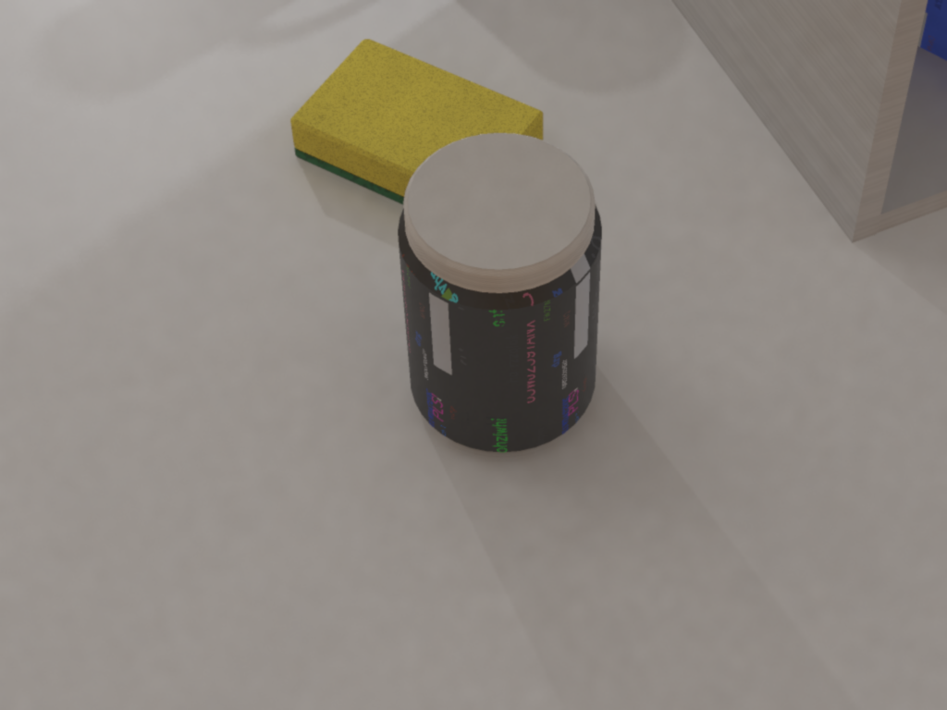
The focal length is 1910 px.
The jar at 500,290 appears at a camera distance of 802 mm.
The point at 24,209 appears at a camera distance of 998 mm.
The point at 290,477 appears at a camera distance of 893 mm.
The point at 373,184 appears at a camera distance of 995 mm.
